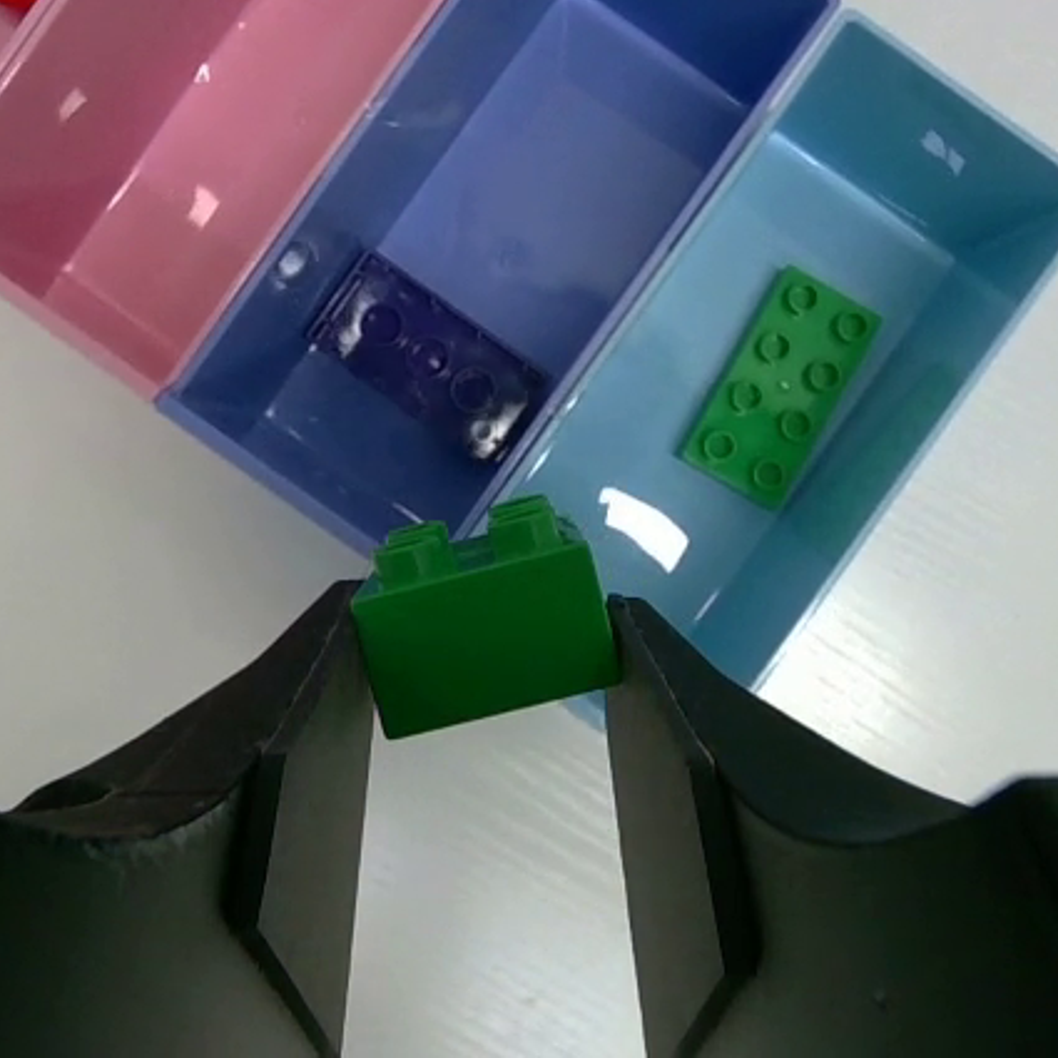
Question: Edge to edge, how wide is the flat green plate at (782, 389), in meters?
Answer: 0.032 meters

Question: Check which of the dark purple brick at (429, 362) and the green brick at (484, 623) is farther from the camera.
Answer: the dark purple brick

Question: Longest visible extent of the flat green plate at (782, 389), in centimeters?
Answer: 6.4 centimeters

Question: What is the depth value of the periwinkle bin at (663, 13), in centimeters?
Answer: 27.1 centimeters

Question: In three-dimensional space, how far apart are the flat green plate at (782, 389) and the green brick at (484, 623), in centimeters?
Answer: 17.5 centimeters

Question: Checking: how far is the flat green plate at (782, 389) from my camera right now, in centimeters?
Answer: 27.4 centimeters

